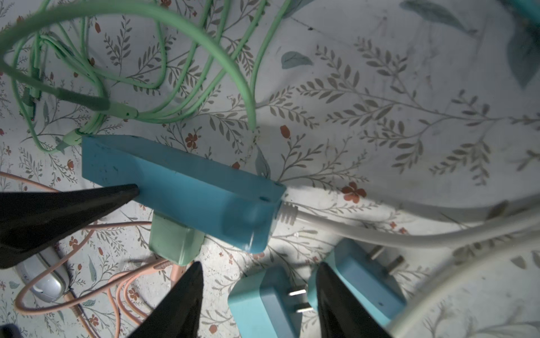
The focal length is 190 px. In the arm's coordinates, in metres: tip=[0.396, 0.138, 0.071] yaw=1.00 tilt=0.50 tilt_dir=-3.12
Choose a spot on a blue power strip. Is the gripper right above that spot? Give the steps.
Blue power strip: pixel (181, 184)
Spot straight below the gripper: (284, 229)
Error right in the picture ~ -0.058 m
Error up in the picture ~ 0.038 m
Picture right, in the arm's axes = (cos(yaw), sin(yaw)) = (cos(1.00), sin(1.00)) = (0.540, 0.841)
Picture up, in the arm's axes = (-sin(yaw), cos(yaw)) = (-0.841, 0.540)
Move = error right * picture right + error up * picture up = -0.058 * (0.540, 0.841) + 0.038 * (-0.841, 0.540) = (-0.063, -0.028) m
New position = tip + move = (0.396, 0.138) + (-0.063, -0.028) = (0.333, 0.110) m
Length of the move = sqrt((-0.063)**2 + (-0.028)**2) = 0.069 m
Lined up (within 0.02 m)? 0.069 >= 0.02, so no
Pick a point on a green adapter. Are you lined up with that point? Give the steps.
Green adapter: pixel (175, 243)
Spot straight below the gripper: (284, 229)
Error right in the picture ~ -0.083 m
Error up in the picture ~ -0.010 m
Picture right, in the arm's axes = (cos(yaw), sin(yaw)) = (cos(1.00), sin(1.00)) = (0.540, 0.841)
Picture up, in the arm's axes = (-sin(yaw), cos(yaw)) = (-0.841, 0.540)
Move = error right * picture right + error up * picture up = -0.083 * (0.540, 0.841) + (-0.010) * (-0.841, 0.540) = (-0.036, -0.075) m
New position = tip + move = (0.396, 0.138) + (-0.036, -0.075) = (0.360, 0.063) m
Length of the move = sqrt((-0.036)**2 + (-0.075)**2) = 0.083 m
Lined up (within 0.02 m)? 0.083 >= 0.02, so no
